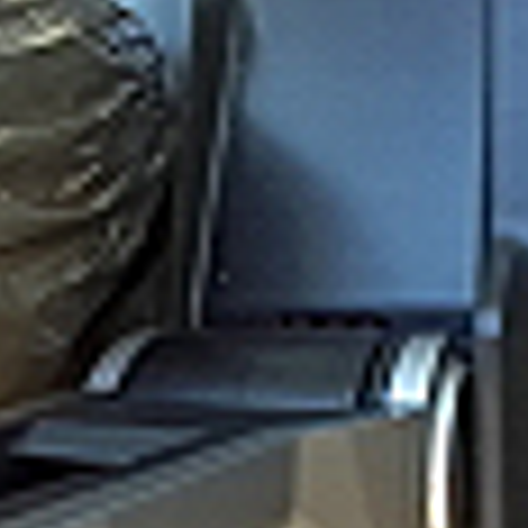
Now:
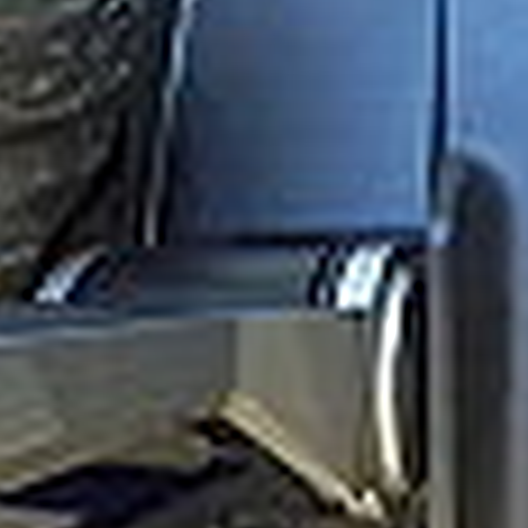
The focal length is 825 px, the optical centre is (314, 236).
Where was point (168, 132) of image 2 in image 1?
[213, 205]
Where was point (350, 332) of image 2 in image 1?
[403, 437]
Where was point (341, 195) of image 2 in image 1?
[388, 273]
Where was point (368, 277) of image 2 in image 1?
[422, 367]
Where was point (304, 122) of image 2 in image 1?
[350, 196]
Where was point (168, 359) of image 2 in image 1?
[229, 483]
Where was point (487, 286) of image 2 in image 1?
out of view
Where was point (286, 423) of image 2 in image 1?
out of view
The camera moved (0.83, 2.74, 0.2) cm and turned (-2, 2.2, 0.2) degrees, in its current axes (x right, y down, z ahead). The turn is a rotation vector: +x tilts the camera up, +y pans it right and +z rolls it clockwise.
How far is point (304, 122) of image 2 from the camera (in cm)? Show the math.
In image 1: (350, 196)
Lens distortion: small
With the camera's turn undone = (350, 196) rotated by (2, -2.2, -0.2) degrees = (318, 167)
Disparity in y = 167 - 122 = 45 px
Pixels from centre = 167 - 236 = -69 px
Depth = (focal length * move down - pixels from centre * move ahead) / disparity = (825 * 2.74 - (-69) * 0.2) / 45 = (2260.5 - (-13.8)) / 45 = 2274.3 / 45 = 50.5 cm
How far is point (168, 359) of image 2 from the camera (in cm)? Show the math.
In image 1: (229, 483)
Lens distortion: small
With the camera's turn undone = (229, 483) rotated by (2, -2.2, -0.2) degrees = (199, 453)
Disparity in y = 453 - 359 = 94 px
Pixels from centre = 453 - 236 = 217 px
Depth = (focal length * move down - pixels from centre * move ahead) / disparity = (825 * 2.74 - 217 * 0.2) / 94 = (2260.5 - 43.4) / 94 = 2217.1 / 94 = 23.6 cm
